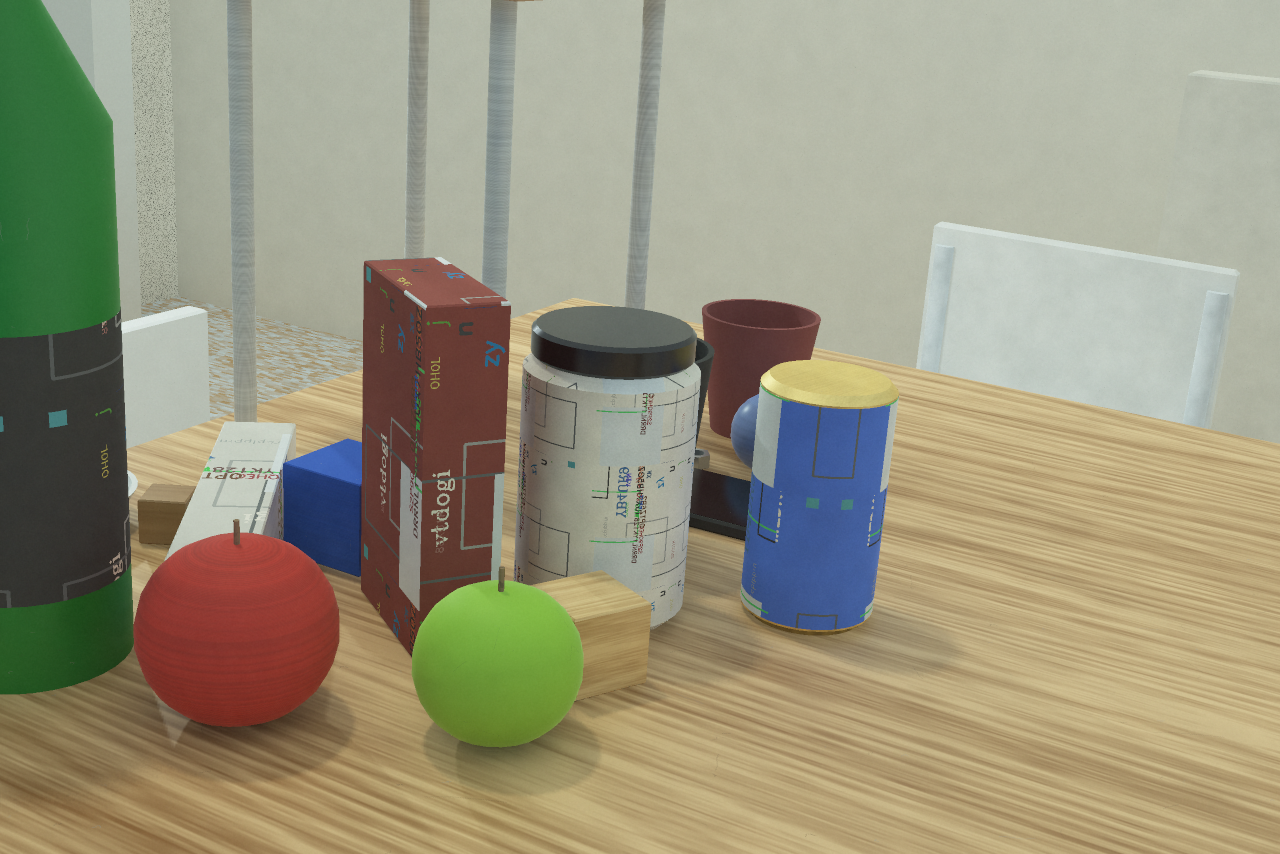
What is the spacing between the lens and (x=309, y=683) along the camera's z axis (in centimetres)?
63.1

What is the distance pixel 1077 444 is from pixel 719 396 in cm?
25.1

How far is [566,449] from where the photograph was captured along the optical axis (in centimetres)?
71.1

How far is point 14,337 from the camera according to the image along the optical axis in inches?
24.04

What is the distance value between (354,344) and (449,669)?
155.91 inches

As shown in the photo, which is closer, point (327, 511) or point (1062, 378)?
point (327, 511)

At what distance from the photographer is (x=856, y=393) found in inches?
28.61

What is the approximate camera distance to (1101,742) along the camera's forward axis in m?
0.679

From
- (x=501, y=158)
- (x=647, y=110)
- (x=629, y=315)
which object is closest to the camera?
(x=629, y=315)

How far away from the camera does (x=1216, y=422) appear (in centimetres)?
279.9

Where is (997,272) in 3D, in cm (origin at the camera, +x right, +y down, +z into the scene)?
(50.6, -21.9, 222.3)

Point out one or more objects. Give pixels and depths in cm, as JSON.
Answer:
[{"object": "box", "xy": [430, 436], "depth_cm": 67.0}, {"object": "can", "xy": [818, 495], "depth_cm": 73.3}]

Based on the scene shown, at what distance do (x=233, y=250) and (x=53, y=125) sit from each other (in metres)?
0.335

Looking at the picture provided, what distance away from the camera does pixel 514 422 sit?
1034 millimetres

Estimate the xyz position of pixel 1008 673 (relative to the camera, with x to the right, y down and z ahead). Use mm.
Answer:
(173, 116, 736)

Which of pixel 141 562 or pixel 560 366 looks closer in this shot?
pixel 560 366

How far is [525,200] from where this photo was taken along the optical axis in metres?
4.117

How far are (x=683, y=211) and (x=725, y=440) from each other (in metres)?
2.910
